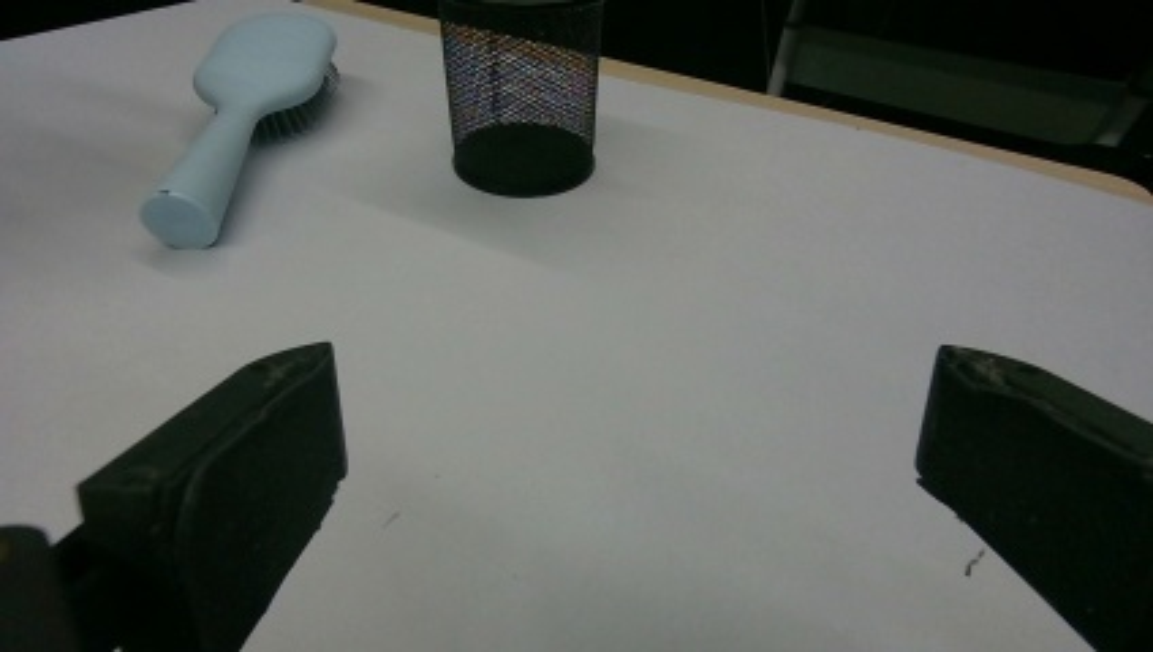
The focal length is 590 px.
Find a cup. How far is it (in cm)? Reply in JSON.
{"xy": [523, 44], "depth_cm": 26.8}
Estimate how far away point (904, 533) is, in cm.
18.2
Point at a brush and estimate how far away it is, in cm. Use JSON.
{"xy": [265, 77], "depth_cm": 33.7}
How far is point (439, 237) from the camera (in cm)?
28.9
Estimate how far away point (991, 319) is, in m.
0.261
